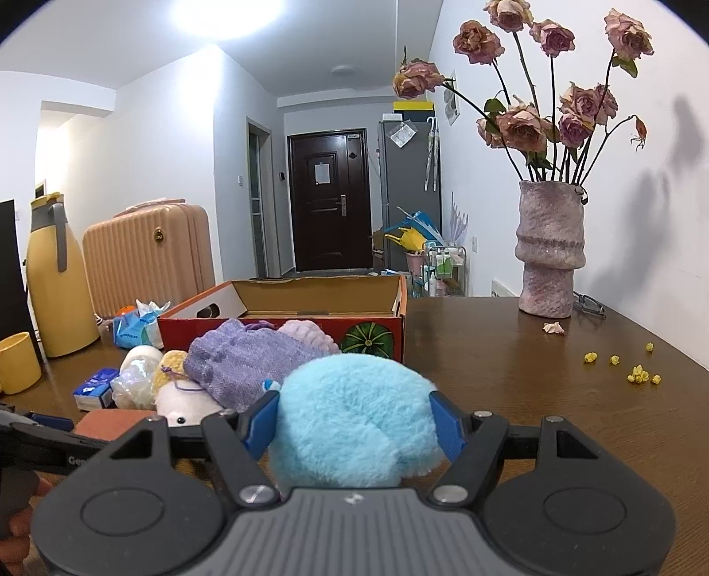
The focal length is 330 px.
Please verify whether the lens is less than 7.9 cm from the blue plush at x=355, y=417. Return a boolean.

False

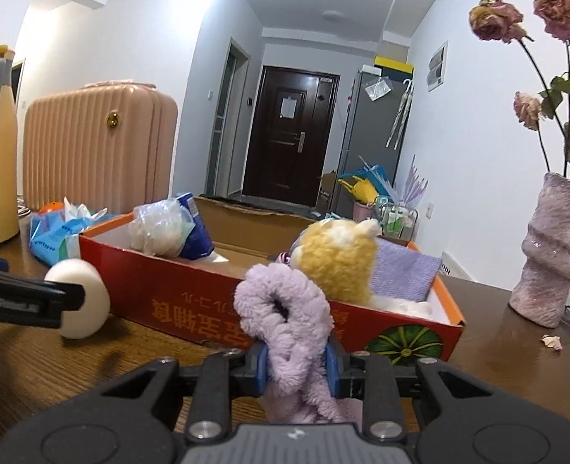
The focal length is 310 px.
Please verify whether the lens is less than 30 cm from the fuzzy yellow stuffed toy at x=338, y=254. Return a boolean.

True

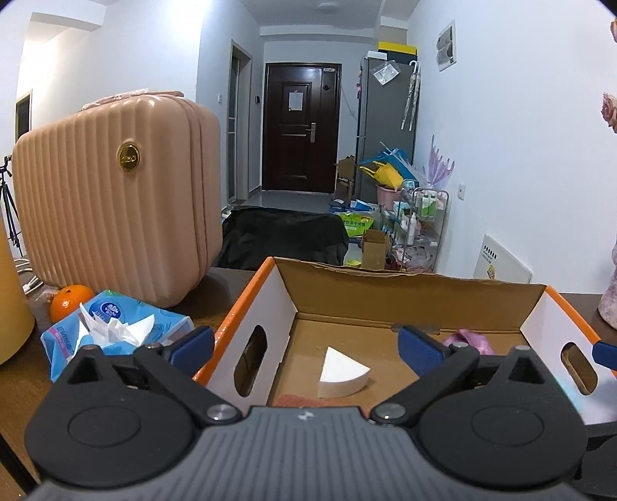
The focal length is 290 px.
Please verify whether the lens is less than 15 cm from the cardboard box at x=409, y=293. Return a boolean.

False

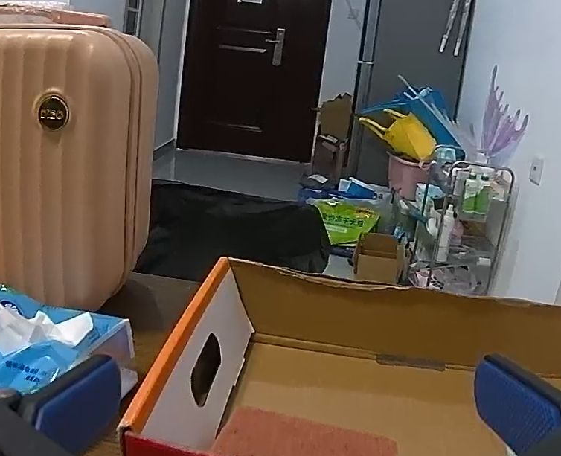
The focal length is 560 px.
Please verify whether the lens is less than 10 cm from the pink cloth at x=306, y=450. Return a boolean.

False

